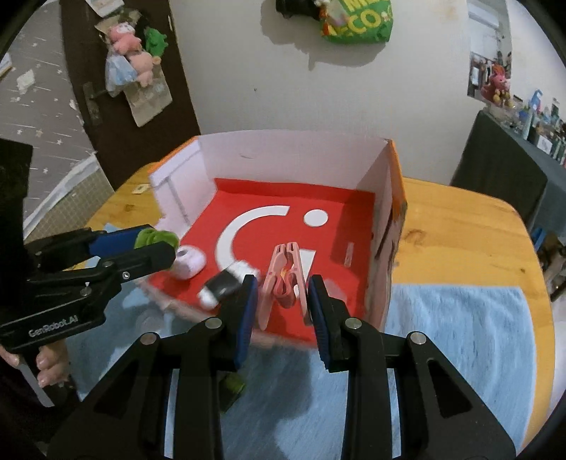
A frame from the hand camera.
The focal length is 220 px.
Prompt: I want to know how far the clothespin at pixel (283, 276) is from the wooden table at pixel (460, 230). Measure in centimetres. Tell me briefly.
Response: approx 29.6 cm

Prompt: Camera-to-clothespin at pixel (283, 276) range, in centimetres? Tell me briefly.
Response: It's roughly 12.0 cm from the lens.

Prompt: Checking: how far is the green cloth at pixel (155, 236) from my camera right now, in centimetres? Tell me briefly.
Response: It's roughly 13.3 cm from the lens.

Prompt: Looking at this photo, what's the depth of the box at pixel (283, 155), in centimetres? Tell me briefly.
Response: Approximately 28.8 cm.

